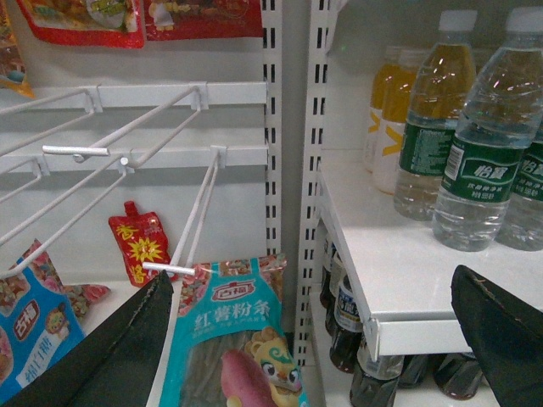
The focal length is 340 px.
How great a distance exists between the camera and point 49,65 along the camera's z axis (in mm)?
462

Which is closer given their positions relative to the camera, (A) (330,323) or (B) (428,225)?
(B) (428,225)

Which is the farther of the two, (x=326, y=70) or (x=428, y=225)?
(x=326, y=70)

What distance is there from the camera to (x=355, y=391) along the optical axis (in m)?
0.485

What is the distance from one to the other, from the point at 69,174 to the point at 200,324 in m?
0.323

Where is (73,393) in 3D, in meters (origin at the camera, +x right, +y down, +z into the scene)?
(-0.037, 0.032, 0.059)

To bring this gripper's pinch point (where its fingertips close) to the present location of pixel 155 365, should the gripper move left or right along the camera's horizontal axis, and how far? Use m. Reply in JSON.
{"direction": "left", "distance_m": 0.041}

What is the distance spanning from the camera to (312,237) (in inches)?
26.22

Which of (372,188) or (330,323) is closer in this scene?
(372,188)

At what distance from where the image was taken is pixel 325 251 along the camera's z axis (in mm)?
661

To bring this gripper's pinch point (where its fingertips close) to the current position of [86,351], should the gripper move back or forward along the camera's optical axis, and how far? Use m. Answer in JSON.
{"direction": "back", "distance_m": 0.032}

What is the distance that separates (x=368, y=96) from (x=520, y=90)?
26.5 centimetres

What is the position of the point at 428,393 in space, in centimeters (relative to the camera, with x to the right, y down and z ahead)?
(22.8, 27.9, 52.4)

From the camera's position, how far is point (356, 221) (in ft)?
1.364

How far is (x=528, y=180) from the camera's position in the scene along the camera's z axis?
0.329 m

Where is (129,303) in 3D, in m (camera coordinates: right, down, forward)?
(-0.037, 0.022, 0.083)

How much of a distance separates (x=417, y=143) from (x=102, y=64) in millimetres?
431

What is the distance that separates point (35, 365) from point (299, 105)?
0.487m

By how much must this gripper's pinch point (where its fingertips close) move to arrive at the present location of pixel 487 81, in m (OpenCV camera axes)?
(0.170, -0.137, 0.193)

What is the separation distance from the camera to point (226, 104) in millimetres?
515

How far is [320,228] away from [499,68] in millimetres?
411

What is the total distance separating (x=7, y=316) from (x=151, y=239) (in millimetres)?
282

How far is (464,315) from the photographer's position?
9.5cm

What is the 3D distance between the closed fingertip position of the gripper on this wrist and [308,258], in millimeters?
595

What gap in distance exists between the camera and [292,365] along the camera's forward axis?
1.569ft

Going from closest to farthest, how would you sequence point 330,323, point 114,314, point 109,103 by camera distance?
point 114,314, point 109,103, point 330,323

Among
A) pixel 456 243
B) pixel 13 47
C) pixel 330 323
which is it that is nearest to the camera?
pixel 456 243
